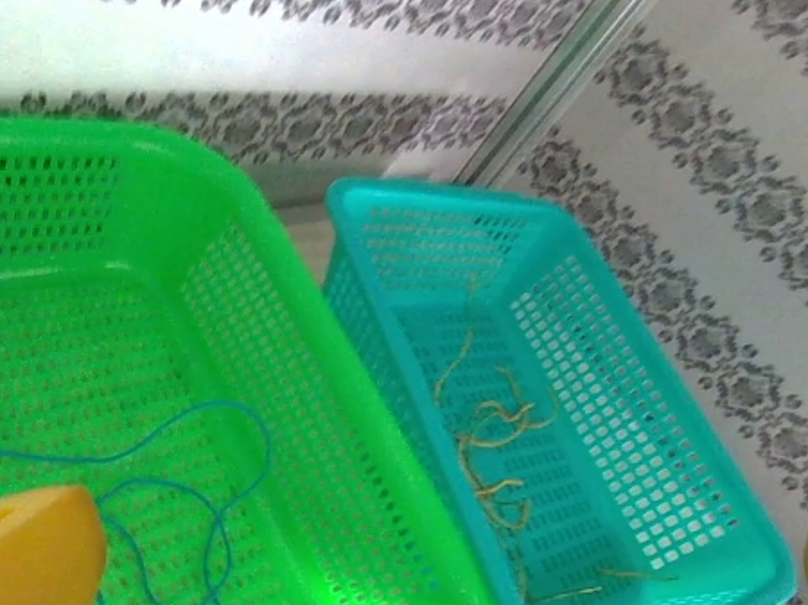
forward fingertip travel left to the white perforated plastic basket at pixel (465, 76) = not in view
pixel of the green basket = (316, 372)
